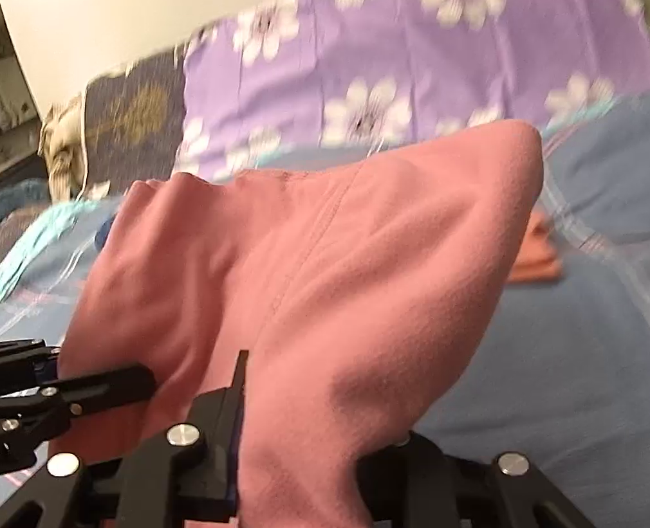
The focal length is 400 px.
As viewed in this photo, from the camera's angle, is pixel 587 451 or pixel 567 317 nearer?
pixel 587 451

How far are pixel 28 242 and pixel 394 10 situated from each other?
43.95 inches

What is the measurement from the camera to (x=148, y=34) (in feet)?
3.883

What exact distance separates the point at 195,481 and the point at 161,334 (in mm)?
103

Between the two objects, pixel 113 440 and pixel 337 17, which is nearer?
pixel 113 440

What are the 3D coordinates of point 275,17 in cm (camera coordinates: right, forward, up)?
(-13.4, 101.4, 73.8)

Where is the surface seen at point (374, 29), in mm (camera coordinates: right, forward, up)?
(145, 917, 618)

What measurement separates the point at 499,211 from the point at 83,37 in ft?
5.952

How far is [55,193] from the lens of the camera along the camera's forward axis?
1227mm

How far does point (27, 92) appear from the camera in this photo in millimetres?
2815

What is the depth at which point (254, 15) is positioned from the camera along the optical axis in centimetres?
104.1

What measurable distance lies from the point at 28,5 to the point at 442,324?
2.182m

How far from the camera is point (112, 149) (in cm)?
124.4

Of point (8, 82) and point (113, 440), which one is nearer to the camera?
point (113, 440)

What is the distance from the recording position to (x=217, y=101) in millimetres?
1105

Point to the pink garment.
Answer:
(318, 289)

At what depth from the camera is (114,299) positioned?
0.505ft

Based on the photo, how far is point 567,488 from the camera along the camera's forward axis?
0.149m
